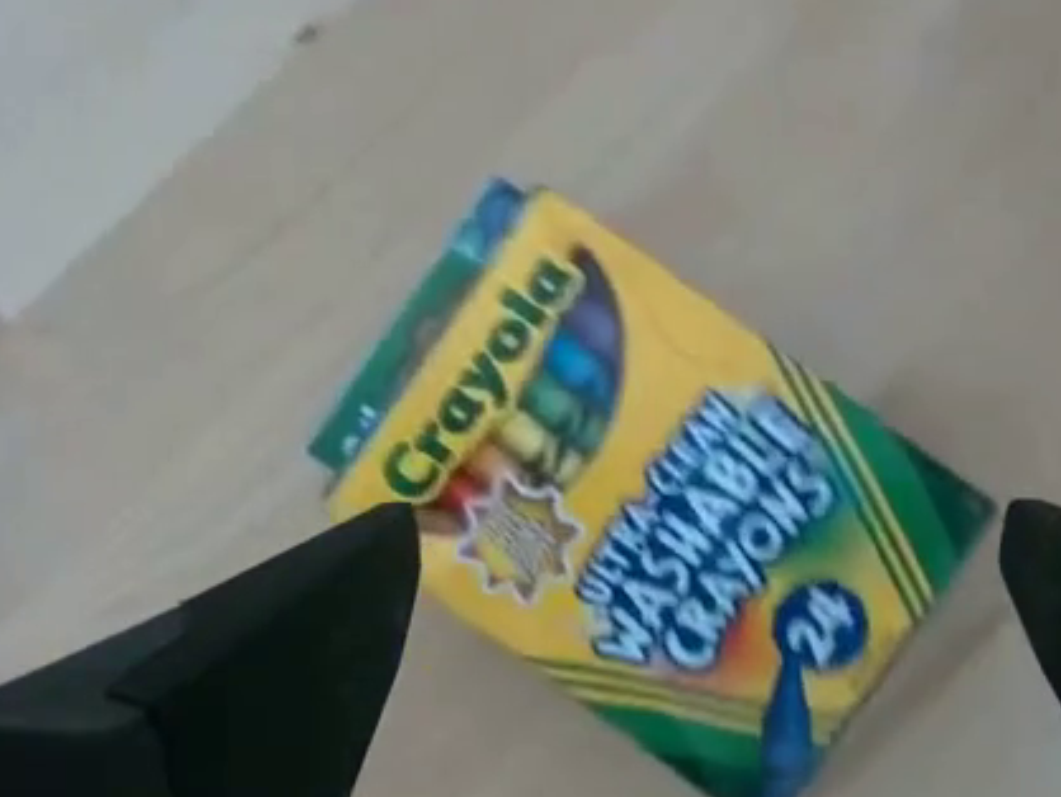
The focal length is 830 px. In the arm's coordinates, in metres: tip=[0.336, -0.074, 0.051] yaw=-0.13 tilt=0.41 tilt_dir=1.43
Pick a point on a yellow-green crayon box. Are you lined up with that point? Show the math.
Yellow-green crayon box: pixel (661, 544)
Spot straight below the gripper: (699, 518)
Gap right in the image: about -0.007 m
Gap up in the image: about -0.004 m
Image right, in the arm's axes = (cos(yaw), sin(yaw)) = (cos(-0.13), sin(-0.13)) = (0.992, -0.130)
Image up, in the arm's axes = (-sin(yaw), cos(yaw)) = (0.130, 0.992)
Move = gap right * image right + gap up * image up = -0.007 * (0.992, -0.130) + (-0.004) * (0.130, 0.992) = (-0.007, -0.003) m
New position = tip + move = (0.336, -0.074) + (-0.007, -0.003) = (0.329, -0.077) m
Distance to move = sqrt((-0.007)^2 + (-0.003)^2) = 0.008 m
Lined up (within 0.02 m)? 0.008 < 0.02, so yes
